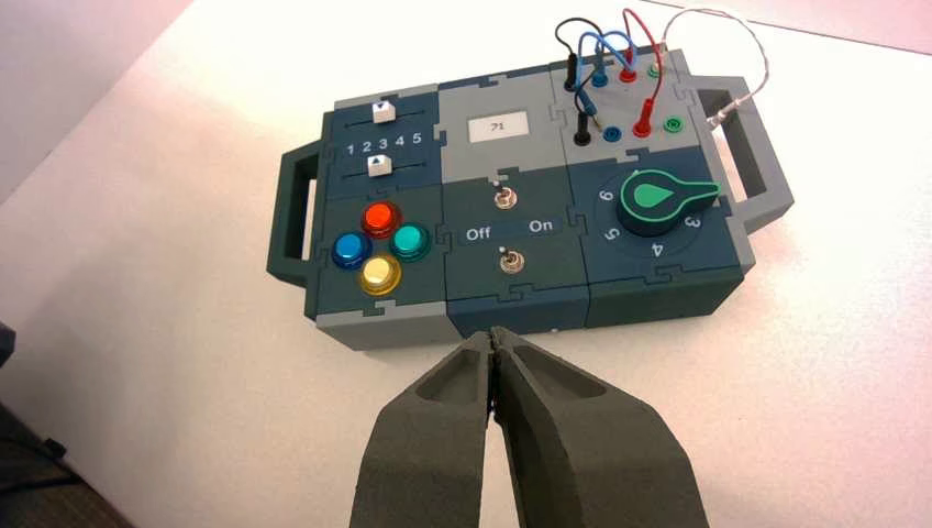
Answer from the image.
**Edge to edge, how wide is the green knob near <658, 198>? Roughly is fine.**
5 cm or so.

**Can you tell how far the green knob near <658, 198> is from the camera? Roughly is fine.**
About 32 cm from the camera.

